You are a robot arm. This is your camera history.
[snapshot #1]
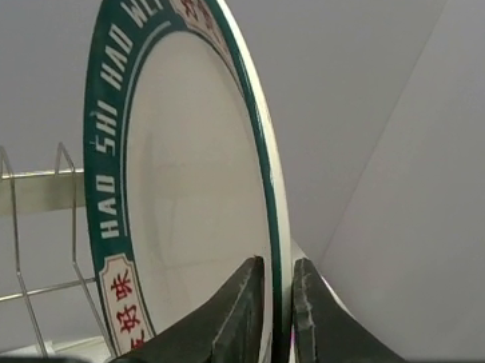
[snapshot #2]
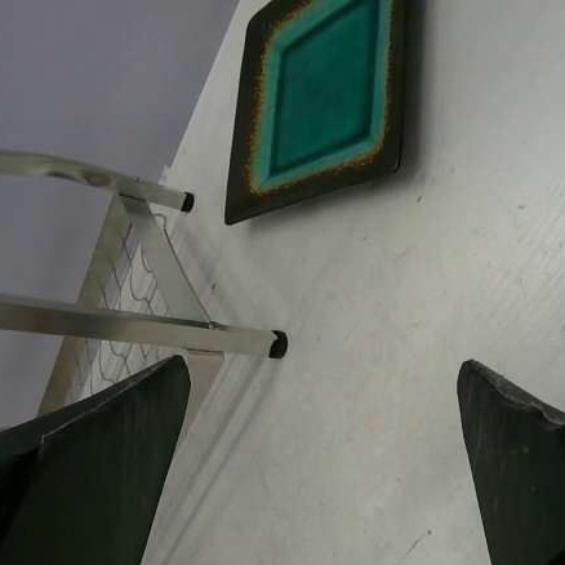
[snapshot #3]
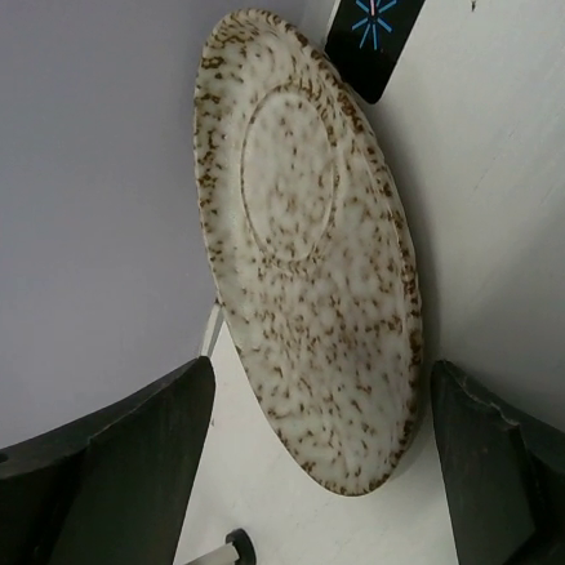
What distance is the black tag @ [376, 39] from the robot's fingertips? 0.100 metres
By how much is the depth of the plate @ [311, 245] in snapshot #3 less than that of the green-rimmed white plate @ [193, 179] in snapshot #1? 0.039 metres
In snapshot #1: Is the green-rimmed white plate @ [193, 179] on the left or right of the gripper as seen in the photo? left
